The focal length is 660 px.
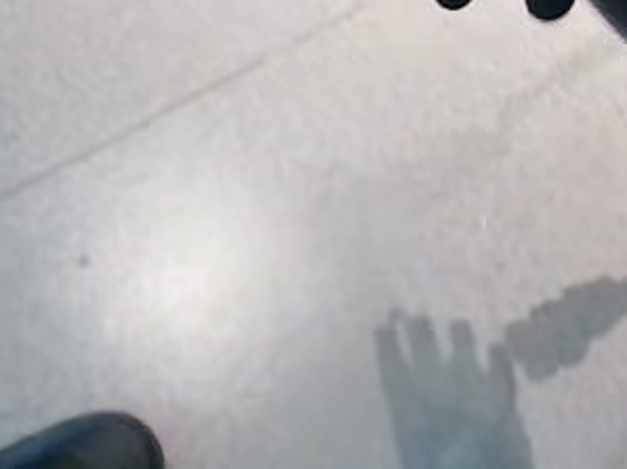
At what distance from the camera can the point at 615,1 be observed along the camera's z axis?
0.065 m

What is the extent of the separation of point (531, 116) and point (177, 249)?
241 mm

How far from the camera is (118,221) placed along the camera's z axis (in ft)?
1.427

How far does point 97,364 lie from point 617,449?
29.9cm

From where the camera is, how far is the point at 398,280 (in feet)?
1.312

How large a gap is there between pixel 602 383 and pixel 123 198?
0.313m

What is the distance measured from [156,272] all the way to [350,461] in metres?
0.161

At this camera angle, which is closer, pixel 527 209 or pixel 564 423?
pixel 564 423

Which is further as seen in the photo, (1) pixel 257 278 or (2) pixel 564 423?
(1) pixel 257 278

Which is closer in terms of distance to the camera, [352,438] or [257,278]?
[352,438]

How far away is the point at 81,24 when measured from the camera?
47.8 cm

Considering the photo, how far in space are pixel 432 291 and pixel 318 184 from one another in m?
0.100

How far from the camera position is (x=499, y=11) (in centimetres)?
44.4

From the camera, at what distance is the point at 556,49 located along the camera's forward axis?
430 millimetres

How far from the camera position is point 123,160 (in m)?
0.447

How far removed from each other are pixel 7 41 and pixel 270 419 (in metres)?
0.307

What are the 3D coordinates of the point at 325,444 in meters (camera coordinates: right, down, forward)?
(0.008, 0.116, 0.377)

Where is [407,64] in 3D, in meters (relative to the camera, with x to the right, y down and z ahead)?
(0.063, -0.117, 0.441)

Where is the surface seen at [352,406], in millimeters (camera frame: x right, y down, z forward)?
(23, 97, 381)

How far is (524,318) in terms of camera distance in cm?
38.2

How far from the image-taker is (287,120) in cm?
44.1
